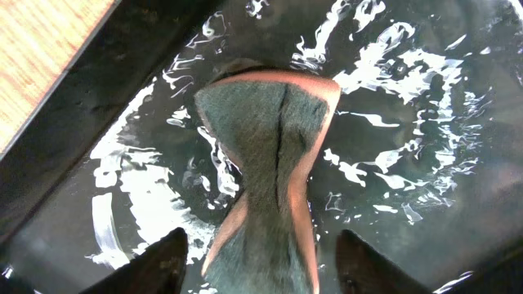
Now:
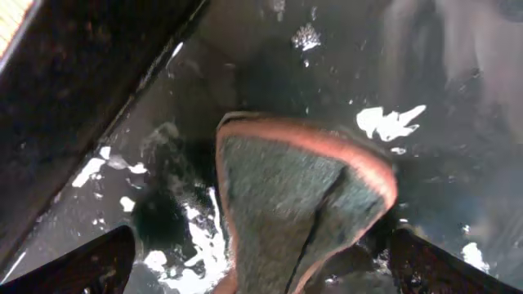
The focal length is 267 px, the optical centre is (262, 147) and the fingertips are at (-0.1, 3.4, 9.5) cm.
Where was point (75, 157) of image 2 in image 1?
[117, 107]
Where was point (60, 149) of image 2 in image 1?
[106, 103]
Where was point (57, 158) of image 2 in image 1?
[101, 110]
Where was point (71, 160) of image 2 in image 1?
[112, 110]
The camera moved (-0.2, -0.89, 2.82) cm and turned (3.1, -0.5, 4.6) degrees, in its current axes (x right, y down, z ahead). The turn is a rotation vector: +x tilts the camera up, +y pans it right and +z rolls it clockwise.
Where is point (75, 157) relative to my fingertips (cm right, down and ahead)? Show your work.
Same point in image 1: (117, 107)
Lens distortion: small
Without the rotation = (117, 107) rotated by (-3.1, 0.5, -4.6) degrees = (119, 133)
Parallax in x = 119 - 75 = 44 px
Pixels from centre = 119 - 262 = -143 px
Depth = (focal length * move right - pixels from centre * move ahead) / parallax = (267 * (-0.2) - (-143) * 2.82) / 44 = (-53.4 - (-403.26)) / 44 = 349.86 / 44 = 8.0 cm
Right of the camera = (x - centre x) * depth / focal length = (75 - 262) * 8.0 / 267 = -5.6 cm
Down from the camera = (y - centre y) * depth / focal length = (157 - 147) * 8.0 / 267 = 0.3 cm
Offset = (right, down, depth) - fingertips = (-5.6, 0.3, 8.0) - (-0.1, 3.4, 9.5) = (-5.5, -3.1, -1.5) cm
Between the fingers? no
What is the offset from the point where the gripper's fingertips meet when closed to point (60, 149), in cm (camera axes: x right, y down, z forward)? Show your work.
Same point in image 1: (106, 103)
Lens distortion: small
Without the rotation = (106, 103) rotated by (-3.1, 0.5, -4.6) degrees = (108, 130)
Parallax in x = 108 - 60 = 48 px
Pixels from centre = 108 - 262 = -154 px
Depth = (focal length * move right - pixels from centre * move ahead) / parallax = (267 * (-0.2) - (-154) * 2.82) / 48 = (-53.4 - (-434.28)) / 48 = 380.88 / 48 = 7.9 cm
Right of the camera = (x - centre x) * depth / focal length = (60 - 262) * 7.9 / 267 = -6.0 cm
Down from the camera = (y - centre y) * depth / focal length = (149 - 147) * 7.9 / 267 = 0.1 cm
Offset = (right, down, depth) - fingertips = (-6.0, 0.1, 7.9) - (-0.1, 3.4, 9.5) = (-5.9, -3.3, -1.6) cm
Between the fingers? no
